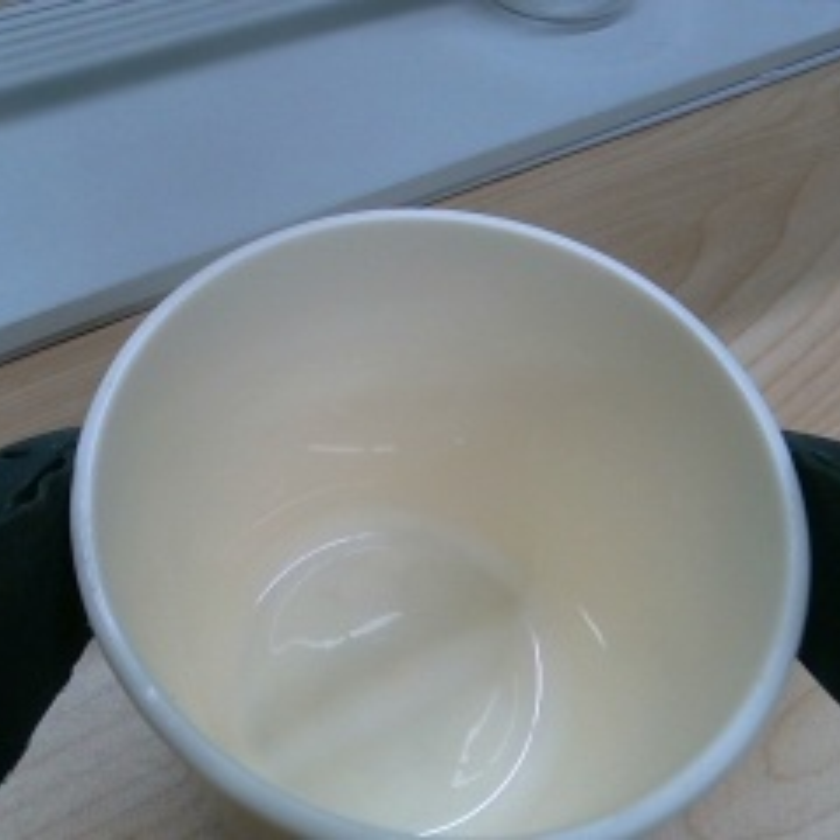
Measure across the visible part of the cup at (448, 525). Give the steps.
Actual size ≈ 7.6 cm
Opposite edges: (75, 525), (806, 525)
Size in pixels = 806 − 75 = 731 px
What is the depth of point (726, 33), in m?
0.278
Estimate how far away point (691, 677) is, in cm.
8.4
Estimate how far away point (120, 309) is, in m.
0.209
